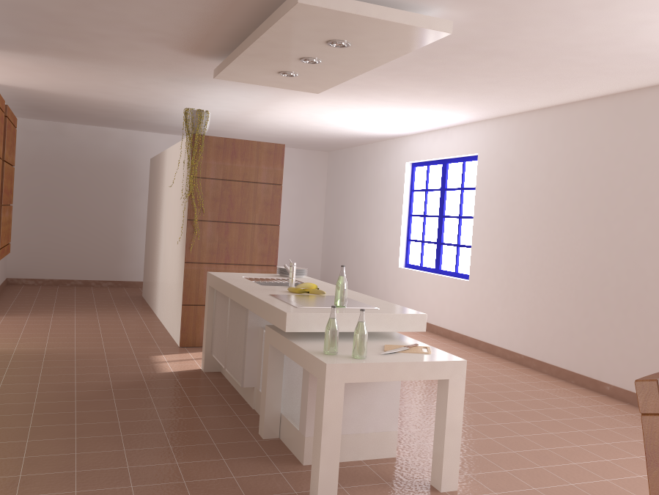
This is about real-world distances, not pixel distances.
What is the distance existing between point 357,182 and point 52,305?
4770mm

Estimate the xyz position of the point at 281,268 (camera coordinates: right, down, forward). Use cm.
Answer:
(-39, 17, 536)

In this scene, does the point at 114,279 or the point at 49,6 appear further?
the point at 114,279

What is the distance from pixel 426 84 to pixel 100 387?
353 cm

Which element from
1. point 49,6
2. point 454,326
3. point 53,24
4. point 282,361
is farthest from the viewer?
point 454,326

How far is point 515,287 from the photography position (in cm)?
649

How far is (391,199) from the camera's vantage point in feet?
30.1

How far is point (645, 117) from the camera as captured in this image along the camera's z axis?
5064 mm

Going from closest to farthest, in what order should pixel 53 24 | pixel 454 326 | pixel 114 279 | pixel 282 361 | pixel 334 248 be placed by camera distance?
1. pixel 282 361
2. pixel 53 24
3. pixel 454 326
4. pixel 114 279
5. pixel 334 248

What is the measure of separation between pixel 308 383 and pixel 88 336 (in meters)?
3.72

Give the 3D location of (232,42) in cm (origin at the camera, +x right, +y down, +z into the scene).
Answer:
(-69, -146, 464)

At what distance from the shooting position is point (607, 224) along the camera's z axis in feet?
17.7

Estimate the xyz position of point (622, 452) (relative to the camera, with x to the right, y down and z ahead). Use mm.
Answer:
(1780, 1241, 3916)

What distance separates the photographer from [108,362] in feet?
17.7

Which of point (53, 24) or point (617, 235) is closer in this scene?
point (53, 24)

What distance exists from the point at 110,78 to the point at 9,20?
178 centimetres

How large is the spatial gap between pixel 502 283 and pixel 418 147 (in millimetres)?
2559

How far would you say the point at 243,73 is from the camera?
4982mm

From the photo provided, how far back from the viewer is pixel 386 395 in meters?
3.56

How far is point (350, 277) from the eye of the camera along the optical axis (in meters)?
10.4

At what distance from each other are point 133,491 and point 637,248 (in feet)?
13.4

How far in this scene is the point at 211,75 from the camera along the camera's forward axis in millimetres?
5812

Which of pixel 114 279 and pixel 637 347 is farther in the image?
pixel 114 279
